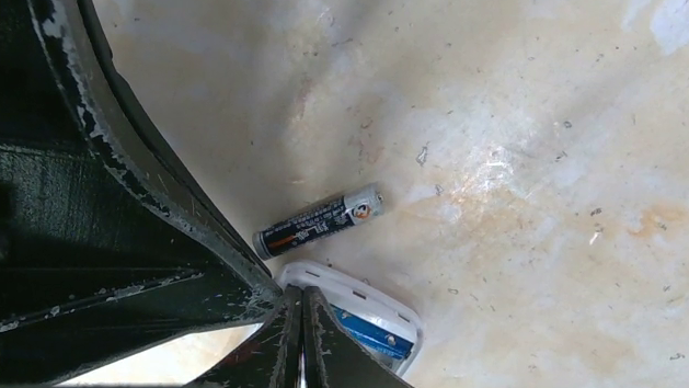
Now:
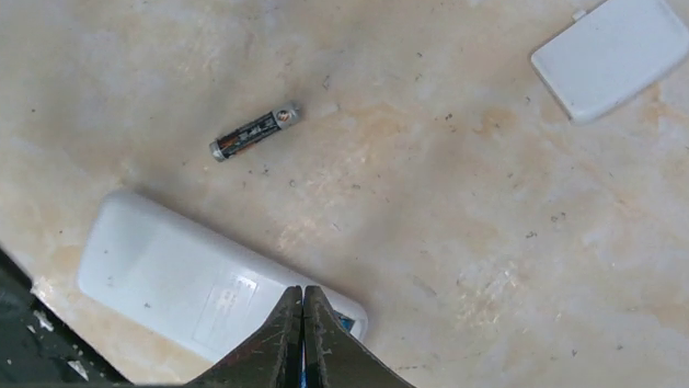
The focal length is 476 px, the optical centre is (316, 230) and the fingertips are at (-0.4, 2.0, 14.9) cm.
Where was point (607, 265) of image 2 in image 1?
out of view
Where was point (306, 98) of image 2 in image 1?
[391, 177]
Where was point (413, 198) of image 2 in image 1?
[528, 308]
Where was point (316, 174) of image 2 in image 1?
[398, 273]
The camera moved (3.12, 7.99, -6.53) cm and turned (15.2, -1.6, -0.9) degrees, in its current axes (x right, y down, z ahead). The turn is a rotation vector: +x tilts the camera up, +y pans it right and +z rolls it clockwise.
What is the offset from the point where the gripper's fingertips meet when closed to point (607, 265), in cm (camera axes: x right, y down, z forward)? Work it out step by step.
Match in image 1: out of view, so can't triangulate
Estimated depth ≈ 19.6 cm
Right of the camera = (x - centre x) * depth / focal length = (607 - 316) * 19.6 / 476 = 12.0 cm
Down from the camera = (y - centre y) * depth / focal length = (265 - 230) * 19.6 / 476 = 1.4 cm
From the fingertips = (right, down, depth) - fingertips = (12.0, 1.4, 19.6) - (-0.4, 2.0, 14.9) = (12.4, -0.6, 4.7) cm
If I closed now, would that point be between the fingertips? no
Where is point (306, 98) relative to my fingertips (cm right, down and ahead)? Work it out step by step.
Match in image 1: (391, 177)
Lens distortion: small
With the camera's turn undone = (391, 177) rotated by (-15.2, 1.6, 0.9) degrees = (405, 305)
Disparity in y = 305 - 98 = 207 px
Pixels from centre = 305 - 230 = 75 px
Depth = (focal length * move down - pixels from centre * move ahead) / disparity = (476 * 7.99 - 75 * (-6.53)) / 207 = (3803.24 - (-489.75)) / 207 = 4292.99 / 207 = 20.7 cm
Right of the camera = (x - centre x) * depth / focal length = (306 - 316) * 20.7 / 476 = -0.4 cm
Down from the camera = (y - centre y) * depth / focal length = (98 - 230) * 20.7 / 476 = -5.7 cm
From the fingertips = (right, down, depth) - fingertips = (-0.4, -5.7, 20.7) - (-0.4, 2.0, 14.9) = (0.0, -7.7, 5.8) cm
If I closed now, would that point be between the fingertips? no
